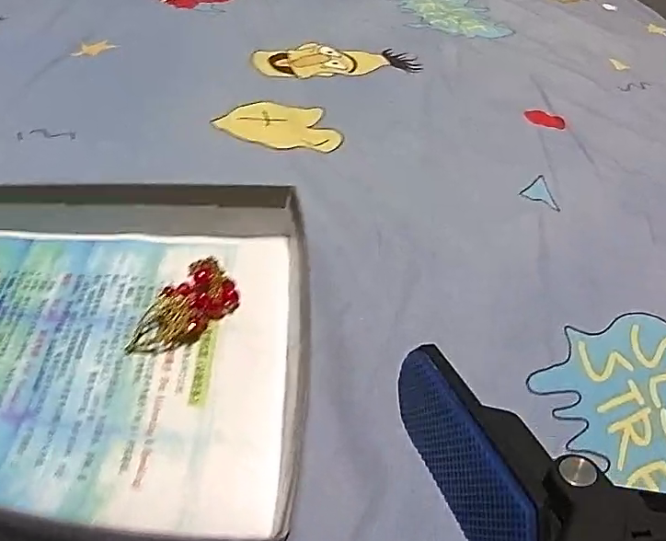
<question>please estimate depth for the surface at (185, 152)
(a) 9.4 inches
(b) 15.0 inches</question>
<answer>(b) 15.0 inches</answer>
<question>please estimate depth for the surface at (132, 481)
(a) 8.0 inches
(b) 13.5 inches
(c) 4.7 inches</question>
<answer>(a) 8.0 inches</answer>
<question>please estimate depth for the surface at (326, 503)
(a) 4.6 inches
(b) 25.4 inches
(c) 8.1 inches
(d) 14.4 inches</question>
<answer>(c) 8.1 inches</answer>
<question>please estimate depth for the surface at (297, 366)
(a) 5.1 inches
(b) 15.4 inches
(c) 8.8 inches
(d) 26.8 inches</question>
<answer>(c) 8.8 inches</answer>
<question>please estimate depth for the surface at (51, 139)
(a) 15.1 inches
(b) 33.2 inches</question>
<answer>(a) 15.1 inches</answer>
